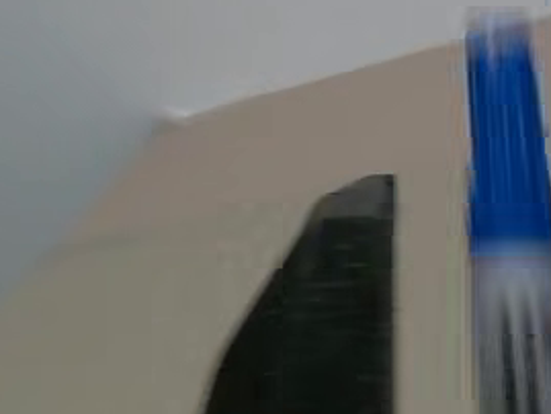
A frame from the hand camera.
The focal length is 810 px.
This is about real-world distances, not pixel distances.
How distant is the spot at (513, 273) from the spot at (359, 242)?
28 millimetres
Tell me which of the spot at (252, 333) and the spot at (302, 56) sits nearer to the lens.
the spot at (252, 333)
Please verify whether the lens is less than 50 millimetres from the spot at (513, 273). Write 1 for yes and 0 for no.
0
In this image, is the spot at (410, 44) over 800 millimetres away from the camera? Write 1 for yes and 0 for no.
0
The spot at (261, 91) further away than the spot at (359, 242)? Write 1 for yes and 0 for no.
1
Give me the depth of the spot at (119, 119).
780 millimetres
